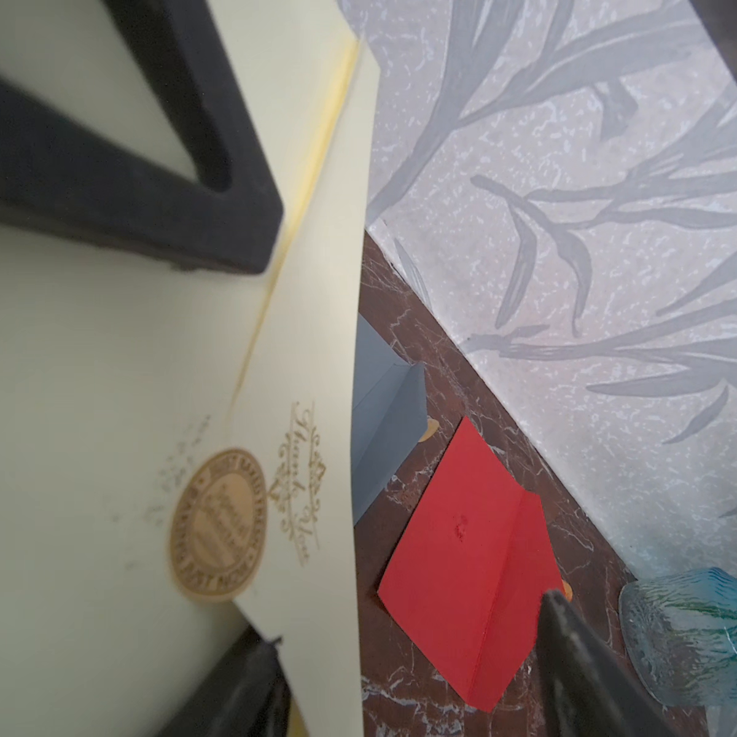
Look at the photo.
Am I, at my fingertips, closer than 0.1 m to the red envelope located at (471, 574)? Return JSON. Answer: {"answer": false}
